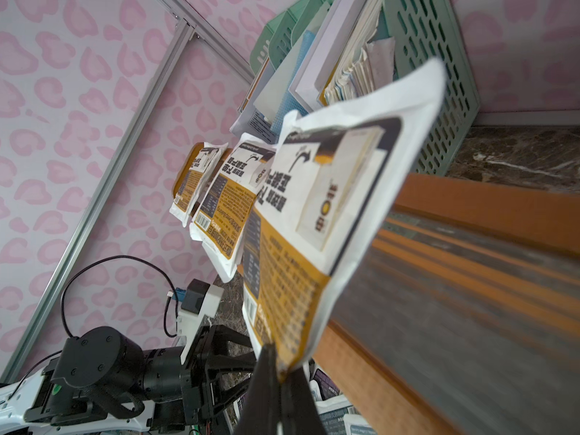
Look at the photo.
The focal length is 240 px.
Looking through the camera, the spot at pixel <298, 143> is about 105 millimetres away.
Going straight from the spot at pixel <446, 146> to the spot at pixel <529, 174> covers 105 millimetres.
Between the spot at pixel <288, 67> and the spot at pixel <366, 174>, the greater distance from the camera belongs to the spot at pixel <288, 67>.
